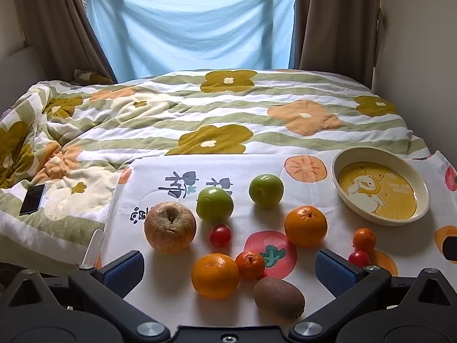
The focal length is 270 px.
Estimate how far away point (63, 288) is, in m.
0.08
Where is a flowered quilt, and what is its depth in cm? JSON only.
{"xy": [234, 115], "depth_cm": 98.3}
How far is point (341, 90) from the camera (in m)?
1.18
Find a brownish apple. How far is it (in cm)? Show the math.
Position in the image: (170, 227)
Endpoints: (144, 228), (196, 228)
Apparent span = 196 - 144 = 52 px
Real span ≈ 6.9 cm
Depth = focal length · real span / apparent span = 270 · 6.9 / 52 = 35.8 cm
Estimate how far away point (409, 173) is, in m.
0.44
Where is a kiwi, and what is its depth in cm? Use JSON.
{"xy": [279, 297], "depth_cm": 27.8}
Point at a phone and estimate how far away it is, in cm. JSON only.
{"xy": [32, 198], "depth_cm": 70.3}
